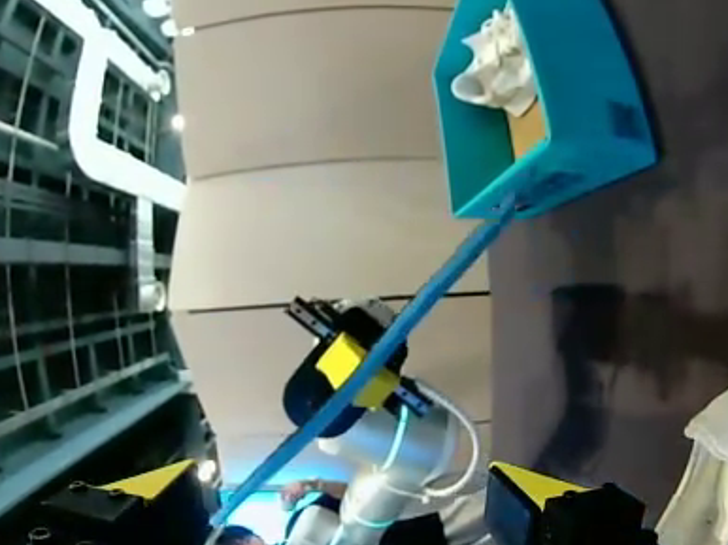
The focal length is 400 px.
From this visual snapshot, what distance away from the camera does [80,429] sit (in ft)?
14.65

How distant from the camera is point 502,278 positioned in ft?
2.66

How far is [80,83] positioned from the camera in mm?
3683

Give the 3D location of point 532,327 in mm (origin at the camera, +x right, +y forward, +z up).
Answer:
(307, 670, -92)

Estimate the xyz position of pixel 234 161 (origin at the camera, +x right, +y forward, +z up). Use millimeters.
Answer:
(-632, 1859, 569)

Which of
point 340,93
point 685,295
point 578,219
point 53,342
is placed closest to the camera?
point 685,295

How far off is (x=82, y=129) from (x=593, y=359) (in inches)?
220.21

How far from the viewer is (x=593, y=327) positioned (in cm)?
47.3

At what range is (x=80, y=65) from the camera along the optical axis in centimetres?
357.0

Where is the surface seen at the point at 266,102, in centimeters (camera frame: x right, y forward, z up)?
(-45.3, 176.0, 83.2)

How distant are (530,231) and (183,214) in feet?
5.32

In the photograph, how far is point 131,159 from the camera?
193.37 inches

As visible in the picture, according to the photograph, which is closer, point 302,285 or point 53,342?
point 302,285

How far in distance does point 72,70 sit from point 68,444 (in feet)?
17.20

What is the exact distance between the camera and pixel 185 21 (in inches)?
60.33

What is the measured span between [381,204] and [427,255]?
31.8 cm

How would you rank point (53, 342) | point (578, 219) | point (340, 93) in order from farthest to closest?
point (53, 342), point (340, 93), point (578, 219)

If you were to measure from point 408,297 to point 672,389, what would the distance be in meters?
1.33

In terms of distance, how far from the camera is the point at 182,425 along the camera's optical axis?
6.50 metres

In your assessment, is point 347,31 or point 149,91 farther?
point 149,91

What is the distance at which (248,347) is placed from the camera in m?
1.68

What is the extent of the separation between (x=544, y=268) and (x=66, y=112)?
5.92 m

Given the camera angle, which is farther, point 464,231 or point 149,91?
point 149,91
